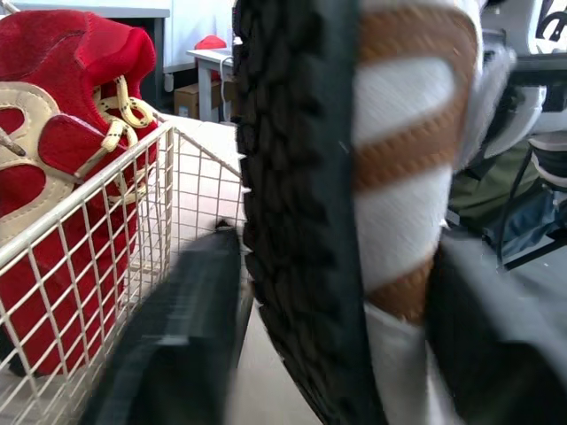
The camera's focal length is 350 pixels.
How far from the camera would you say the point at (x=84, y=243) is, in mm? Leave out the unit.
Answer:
151
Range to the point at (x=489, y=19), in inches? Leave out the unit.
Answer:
5.5
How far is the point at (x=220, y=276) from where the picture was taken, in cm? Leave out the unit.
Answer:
7.5
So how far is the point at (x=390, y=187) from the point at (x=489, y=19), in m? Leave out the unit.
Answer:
0.124
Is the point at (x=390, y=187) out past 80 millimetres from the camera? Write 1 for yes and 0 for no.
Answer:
0
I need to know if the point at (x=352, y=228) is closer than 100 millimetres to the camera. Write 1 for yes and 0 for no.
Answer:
1
